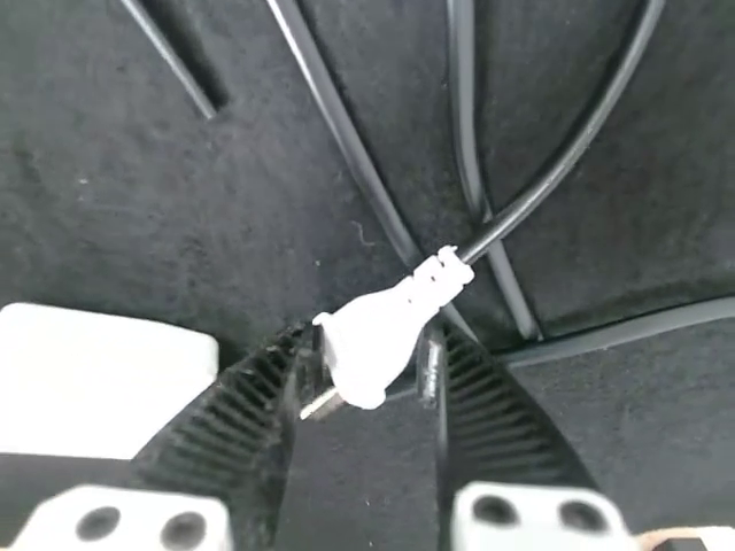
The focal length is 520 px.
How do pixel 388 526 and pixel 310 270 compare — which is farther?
pixel 388 526

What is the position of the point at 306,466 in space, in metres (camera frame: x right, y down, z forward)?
(-0.017, 0.062, 0.163)

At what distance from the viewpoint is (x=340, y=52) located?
0.10 metres

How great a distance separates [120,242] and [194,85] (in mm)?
41

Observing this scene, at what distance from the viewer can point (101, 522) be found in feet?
0.25

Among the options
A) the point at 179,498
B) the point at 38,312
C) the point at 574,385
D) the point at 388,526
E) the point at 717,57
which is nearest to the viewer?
the point at 179,498

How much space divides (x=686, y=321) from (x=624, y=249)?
29 millimetres

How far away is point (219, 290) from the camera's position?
125 millimetres

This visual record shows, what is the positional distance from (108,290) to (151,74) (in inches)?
2.11

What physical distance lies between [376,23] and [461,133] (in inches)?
1.02

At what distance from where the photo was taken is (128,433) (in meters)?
0.12

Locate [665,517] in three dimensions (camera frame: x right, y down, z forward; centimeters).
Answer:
(10.8, 8.9, 18.5)

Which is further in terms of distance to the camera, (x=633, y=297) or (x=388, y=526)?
(x=388, y=526)

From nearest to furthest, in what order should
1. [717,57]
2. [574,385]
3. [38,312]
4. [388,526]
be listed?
1. [717,57]
2. [38,312]
3. [574,385]
4. [388,526]

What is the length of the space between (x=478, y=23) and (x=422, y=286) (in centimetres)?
5.3

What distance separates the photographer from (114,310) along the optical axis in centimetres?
12.7

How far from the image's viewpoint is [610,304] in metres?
0.13

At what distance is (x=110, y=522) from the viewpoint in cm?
7.6

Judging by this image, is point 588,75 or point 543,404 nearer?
point 588,75

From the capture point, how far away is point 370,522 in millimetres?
181

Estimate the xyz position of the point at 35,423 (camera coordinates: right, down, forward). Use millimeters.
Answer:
(-74, 35, 118)

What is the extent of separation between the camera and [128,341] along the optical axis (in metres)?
0.12
